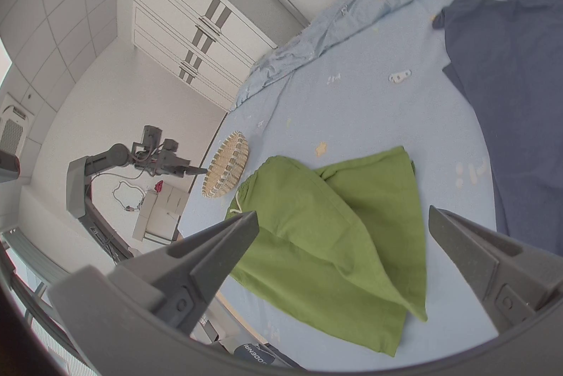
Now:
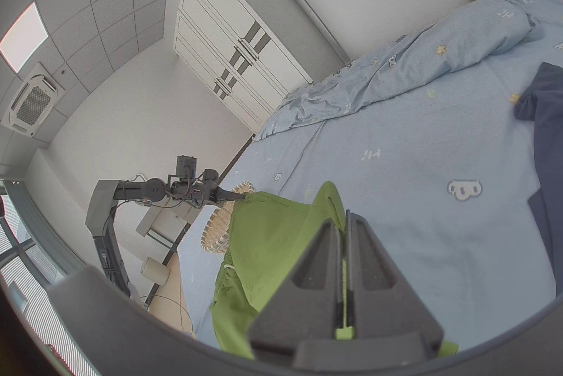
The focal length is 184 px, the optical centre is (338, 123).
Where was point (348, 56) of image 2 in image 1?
[307, 20]
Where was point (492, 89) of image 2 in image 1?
[419, 16]
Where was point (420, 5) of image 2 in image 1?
out of view
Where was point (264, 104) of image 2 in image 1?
[232, 78]
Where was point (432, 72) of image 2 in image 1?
[376, 13]
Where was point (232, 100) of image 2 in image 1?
[200, 82]
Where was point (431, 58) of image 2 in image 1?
[374, 3]
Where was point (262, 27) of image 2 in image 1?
[221, 1]
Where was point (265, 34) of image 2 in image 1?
[225, 7]
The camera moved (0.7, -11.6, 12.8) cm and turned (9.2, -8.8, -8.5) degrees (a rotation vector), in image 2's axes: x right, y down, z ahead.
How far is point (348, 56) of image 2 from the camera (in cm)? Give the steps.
In image 1: (307, 20)
Lens distortion: too large to triangulate
Depth by eye ≈ 171.0 cm
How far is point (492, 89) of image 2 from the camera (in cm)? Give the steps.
In image 1: (419, 16)
Lens distortion: too large to triangulate
Depth by eye ≈ 31.9 cm
